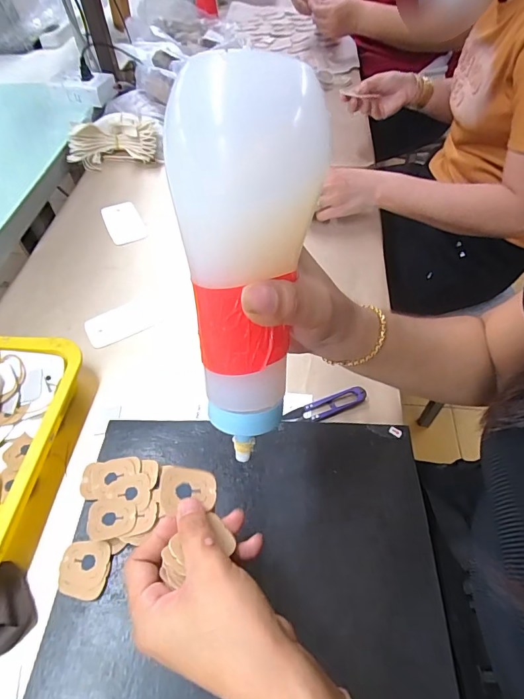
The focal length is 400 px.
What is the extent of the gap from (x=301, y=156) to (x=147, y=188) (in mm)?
602

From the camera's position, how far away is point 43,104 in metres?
0.833

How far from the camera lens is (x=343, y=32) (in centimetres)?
98.2

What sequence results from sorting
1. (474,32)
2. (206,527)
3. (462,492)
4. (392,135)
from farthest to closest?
(392,135) → (474,32) → (462,492) → (206,527)

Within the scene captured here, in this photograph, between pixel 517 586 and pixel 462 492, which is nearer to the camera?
pixel 517 586

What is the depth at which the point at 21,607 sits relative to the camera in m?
0.331

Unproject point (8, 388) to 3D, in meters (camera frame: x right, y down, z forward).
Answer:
(-0.276, 0.042, 0.440)

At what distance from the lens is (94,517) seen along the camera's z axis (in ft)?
1.123

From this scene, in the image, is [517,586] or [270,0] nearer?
[517,586]

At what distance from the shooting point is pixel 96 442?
0.424 m

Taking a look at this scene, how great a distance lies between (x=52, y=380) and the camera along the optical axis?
0.450 m

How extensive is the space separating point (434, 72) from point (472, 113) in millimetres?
521

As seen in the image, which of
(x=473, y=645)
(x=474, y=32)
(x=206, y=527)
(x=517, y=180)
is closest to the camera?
(x=206, y=527)

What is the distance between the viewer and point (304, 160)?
0.607 ft

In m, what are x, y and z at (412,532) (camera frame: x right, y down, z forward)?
(0.128, 0.155, 0.344)

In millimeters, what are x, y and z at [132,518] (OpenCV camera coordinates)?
(-111, 145, 346)

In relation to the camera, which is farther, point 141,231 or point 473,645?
point 141,231

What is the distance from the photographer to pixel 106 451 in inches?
15.40

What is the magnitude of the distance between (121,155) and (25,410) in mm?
535

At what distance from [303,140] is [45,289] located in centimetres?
51.0

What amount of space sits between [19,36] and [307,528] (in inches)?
50.33

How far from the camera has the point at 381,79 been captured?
2.326 ft

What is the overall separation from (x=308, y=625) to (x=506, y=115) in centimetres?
66.1
